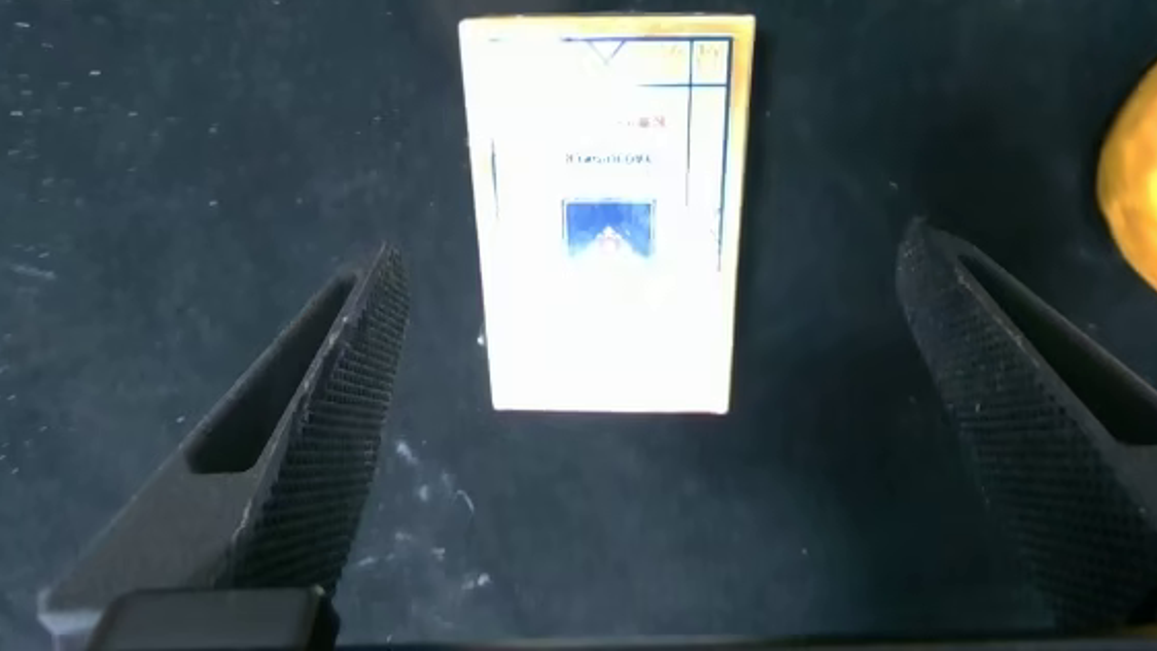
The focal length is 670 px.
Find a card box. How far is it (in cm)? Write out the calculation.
Position in the image: (610, 215)
Edge pixels: (607, 15), (607, 410)
Size in pixels = 410 − 15 = 395 px
Physical size ≈ 9.5 cm
Distance from the camera = focal length × physical size ÷ size in pixels = 670 × 9.5 ÷ 395 = 16.1 cm
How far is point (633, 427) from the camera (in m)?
0.194
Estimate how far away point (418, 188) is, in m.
0.170
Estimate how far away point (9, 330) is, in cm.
19.4
